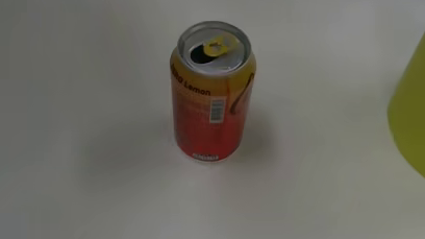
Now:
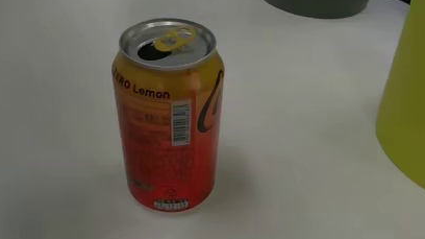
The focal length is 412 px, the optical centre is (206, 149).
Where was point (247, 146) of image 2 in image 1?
[274, 110]
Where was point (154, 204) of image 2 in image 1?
[193, 154]
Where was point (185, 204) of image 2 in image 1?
[216, 157]
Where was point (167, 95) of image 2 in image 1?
[208, 93]
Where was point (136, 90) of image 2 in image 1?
[187, 85]
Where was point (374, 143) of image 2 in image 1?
[383, 120]
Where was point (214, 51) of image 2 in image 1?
[248, 61]
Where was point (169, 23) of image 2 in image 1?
[218, 26]
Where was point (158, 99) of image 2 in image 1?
[202, 94]
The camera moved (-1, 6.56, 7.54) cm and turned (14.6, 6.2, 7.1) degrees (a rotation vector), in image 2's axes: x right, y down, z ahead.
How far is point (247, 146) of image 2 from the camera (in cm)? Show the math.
Same point in image 1: (274, 110)
Lens distortion: small
With the camera's turn undone = (274, 110) rotated by (-14.6, -6.2, -7.1) degrees = (230, 210)
Parallax in y = 210 - 146 = 64 px
Pixels from centre = 210 - 149 = 61 px
Depth = (focal length · move down - pixels from centre · move ahead) / parallax = (412 · 6.56 - 61 · 7.54) / 64 = (2702.72 - 459.94) / 64 = 2242.78 / 64 = 35.0 cm
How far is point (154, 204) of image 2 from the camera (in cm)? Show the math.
Same point in image 1: (193, 154)
Lens distortion: small
With the camera's turn undone = (193, 154) rotated by (-14.6, -6.2, -7.1) degrees = (154, 267)
Parallax in y = 267 - 204 = 63 px
Pixels from centre = 267 - 149 = 118 px
Depth = (focal length · move down - pixels from centre · move ahead) / parallax = (412 · 6.56 - 118 · 7.54) / 63 = (2702.72 - 889.72) / 63 = 1813 / 63 = 28.8 cm
